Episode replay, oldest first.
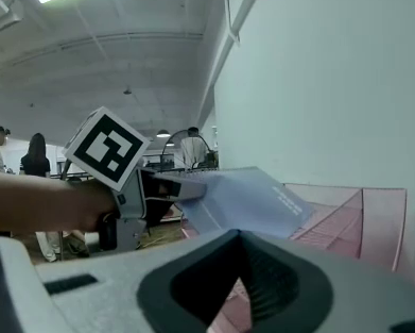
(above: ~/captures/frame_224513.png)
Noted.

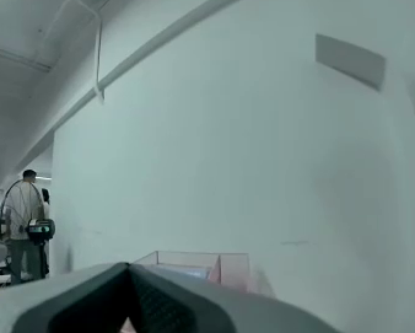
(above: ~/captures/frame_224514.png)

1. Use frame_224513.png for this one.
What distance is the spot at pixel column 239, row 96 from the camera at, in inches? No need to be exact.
I'd estimate 43 inches.
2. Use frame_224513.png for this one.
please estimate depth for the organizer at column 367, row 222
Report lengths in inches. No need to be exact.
Depth: 9 inches.
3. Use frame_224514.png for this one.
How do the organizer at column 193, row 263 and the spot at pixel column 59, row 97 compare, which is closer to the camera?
Should be the organizer at column 193, row 263.
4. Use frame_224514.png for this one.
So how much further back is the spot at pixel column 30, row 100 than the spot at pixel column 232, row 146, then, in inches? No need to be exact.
The gap is 60 inches.
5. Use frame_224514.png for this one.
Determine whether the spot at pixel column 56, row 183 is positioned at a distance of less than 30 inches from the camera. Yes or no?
No
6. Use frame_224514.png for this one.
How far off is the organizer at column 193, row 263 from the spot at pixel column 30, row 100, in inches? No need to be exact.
Roughly 151 inches in a straight line.
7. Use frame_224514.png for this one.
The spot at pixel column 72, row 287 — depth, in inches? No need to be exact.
That's 2 inches.
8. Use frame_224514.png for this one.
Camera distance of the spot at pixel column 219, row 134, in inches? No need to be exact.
Somewhere near 29 inches.
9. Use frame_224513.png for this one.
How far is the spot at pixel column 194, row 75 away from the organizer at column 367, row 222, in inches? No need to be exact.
roughly 163 inches
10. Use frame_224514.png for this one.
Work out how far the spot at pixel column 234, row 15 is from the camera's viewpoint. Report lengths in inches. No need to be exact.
The spot at pixel column 234, row 15 sits about 31 inches away.
